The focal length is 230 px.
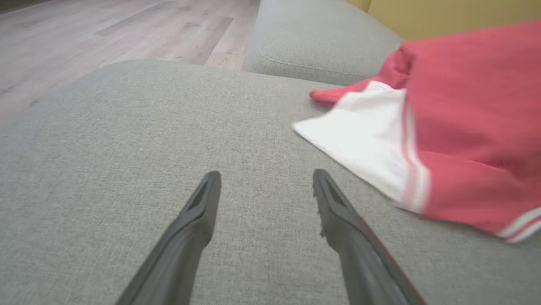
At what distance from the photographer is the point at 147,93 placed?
11.03 inches

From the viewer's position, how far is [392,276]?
0.060 meters

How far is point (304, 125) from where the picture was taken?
0.255 m

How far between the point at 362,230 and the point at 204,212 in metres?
0.053

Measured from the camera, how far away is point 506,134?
18.4cm

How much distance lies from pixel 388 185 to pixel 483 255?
8.1cm

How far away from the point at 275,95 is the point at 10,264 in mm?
286

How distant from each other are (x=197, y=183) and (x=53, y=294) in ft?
0.342

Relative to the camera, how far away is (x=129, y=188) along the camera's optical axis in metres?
0.172

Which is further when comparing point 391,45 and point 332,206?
point 391,45

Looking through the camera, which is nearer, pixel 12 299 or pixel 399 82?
pixel 12 299

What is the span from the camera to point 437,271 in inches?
6.13

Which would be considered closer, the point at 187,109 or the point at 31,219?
the point at 31,219

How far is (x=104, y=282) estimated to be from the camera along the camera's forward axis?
4.97 inches

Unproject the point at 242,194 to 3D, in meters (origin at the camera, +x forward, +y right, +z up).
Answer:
(0.180, -0.022, -0.033)

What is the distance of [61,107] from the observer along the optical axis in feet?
0.815

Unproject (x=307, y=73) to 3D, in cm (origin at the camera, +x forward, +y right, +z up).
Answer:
(53.6, 8.3, 17.8)

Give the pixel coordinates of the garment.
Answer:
(476,132)
